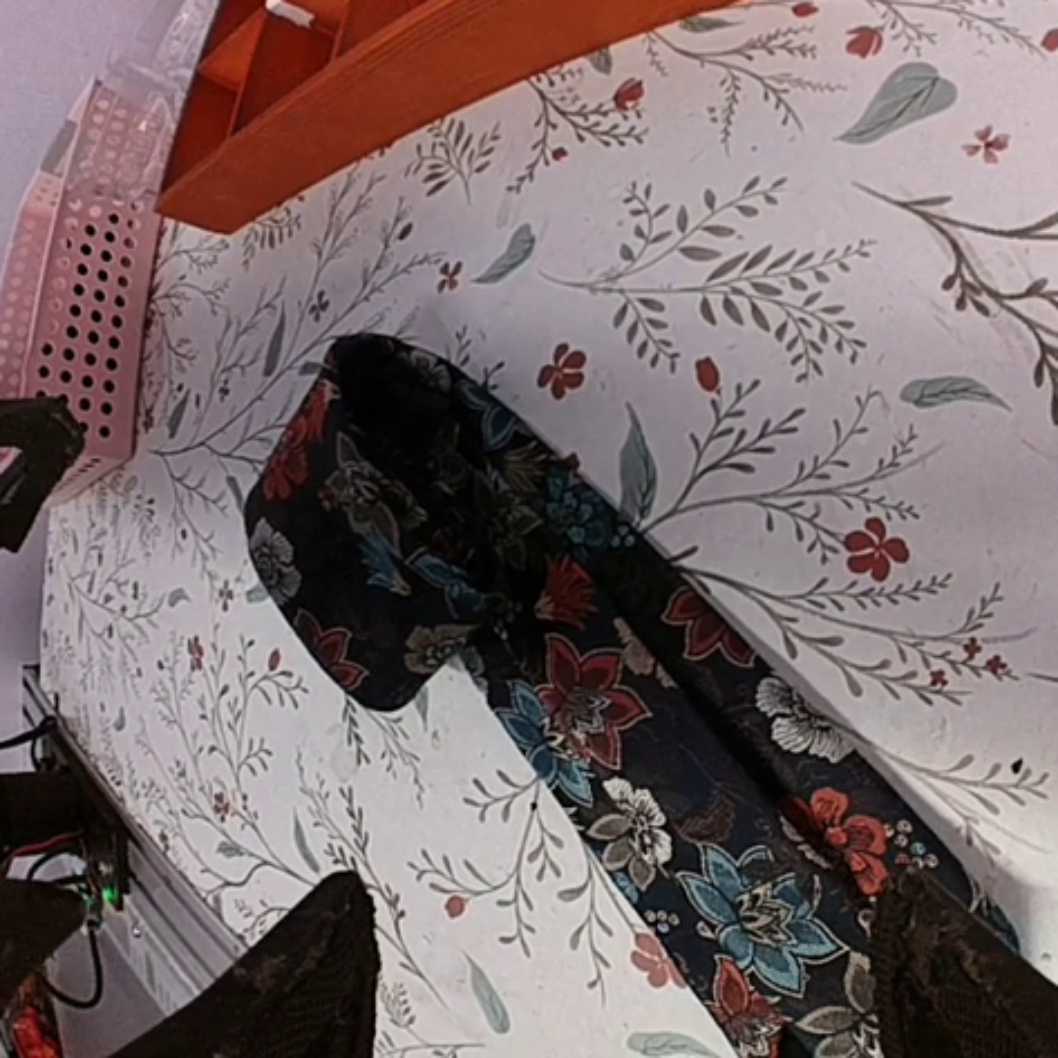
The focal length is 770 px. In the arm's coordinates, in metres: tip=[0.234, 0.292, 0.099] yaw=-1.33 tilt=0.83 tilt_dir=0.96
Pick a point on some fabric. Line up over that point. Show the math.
Fabric: at (421, 533)
Spot straight below the gripper: (831, 791)
Offset right in the image ≈ -0.086 m
Offset up in the image ≈ 0.062 m
Image right, in the arm's axes = (cos(yaw), sin(yaw)) = (cos(-1.33), sin(-1.33)) = (0.238, -0.971)
Image up, in the arm's axes = (-sin(yaw), cos(yaw)) = (0.971, 0.238)
Move = offset right × image right + offset up × image up = -0.086 × (0.238, -0.971) + 0.062 × (0.971, 0.238) = (0.040, 0.098) m
New position = tip + move = (0.234, 0.292) + (0.040, 0.098) = (0.274, 0.390) m
Distance to move = √(0.040² + 0.098²) = 0.106 m
Lined up before moving (within 0.02 m)? 0.106 ≥ 0.02, so no
